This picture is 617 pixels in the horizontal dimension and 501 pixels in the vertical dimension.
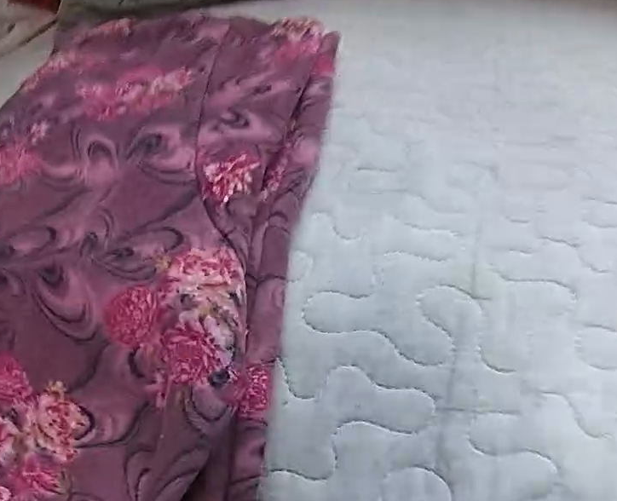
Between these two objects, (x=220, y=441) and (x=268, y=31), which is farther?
(x=268, y=31)

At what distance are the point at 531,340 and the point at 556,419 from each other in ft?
0.096

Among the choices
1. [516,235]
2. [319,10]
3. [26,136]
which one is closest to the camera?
[516,235]

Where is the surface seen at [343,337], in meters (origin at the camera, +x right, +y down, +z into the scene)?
(0.012, 0.029, 0.176)

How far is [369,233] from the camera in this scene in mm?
206

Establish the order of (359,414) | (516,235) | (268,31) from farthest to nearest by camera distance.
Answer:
(268,31), (516,235), (359,414)

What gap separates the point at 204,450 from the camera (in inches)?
5.53

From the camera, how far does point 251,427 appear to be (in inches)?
5.96

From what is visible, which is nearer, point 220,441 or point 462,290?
point 220,441

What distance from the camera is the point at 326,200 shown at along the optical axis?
224 millimetres

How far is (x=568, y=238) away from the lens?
183 mm

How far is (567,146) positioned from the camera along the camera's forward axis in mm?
219

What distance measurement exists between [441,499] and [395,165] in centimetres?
14.6

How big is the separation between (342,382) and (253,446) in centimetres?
3.6

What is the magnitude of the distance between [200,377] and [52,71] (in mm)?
241

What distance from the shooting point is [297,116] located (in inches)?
9.20

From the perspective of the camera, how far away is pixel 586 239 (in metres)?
0.180

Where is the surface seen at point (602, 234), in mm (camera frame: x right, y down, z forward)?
(111, -10, 180)

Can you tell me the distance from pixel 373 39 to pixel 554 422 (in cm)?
25.9

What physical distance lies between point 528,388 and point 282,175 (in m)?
0.123

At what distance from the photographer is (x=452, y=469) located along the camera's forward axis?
0.442ft

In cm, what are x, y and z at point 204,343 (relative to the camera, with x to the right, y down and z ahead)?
(-3.2, 2.7, 15.5)
